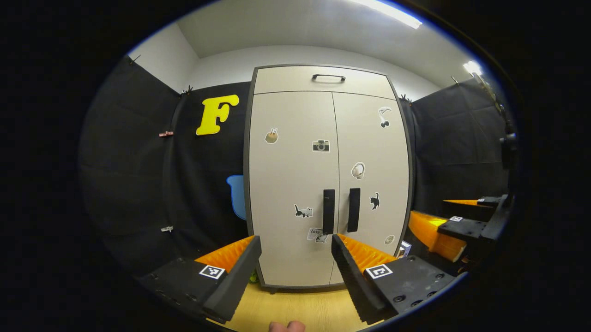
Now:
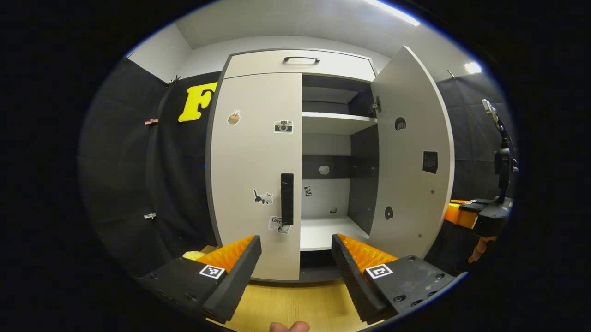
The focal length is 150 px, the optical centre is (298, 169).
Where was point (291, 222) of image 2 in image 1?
[330, 232]
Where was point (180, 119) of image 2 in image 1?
[198, 132]
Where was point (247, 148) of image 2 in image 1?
[287, 166]
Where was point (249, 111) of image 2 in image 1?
[286, 130]
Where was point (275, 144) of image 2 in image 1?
[315, 163]
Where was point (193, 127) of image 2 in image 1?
[213, 142]
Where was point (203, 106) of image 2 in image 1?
[222, 119]
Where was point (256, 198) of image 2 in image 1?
[297, 212]
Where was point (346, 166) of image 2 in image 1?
hidden
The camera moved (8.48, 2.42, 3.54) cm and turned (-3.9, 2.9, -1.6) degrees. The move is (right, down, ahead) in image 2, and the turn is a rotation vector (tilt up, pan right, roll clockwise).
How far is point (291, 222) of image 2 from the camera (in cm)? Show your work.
In image 1: (330, 232)
Lens distortion: too large to triangulate
Estimated depth: about 35.9 cm
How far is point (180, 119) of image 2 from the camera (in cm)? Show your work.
In image 1: (198, 132)
Lens distortion: too large to triangulate
Estimated depth: about 66.5 cm
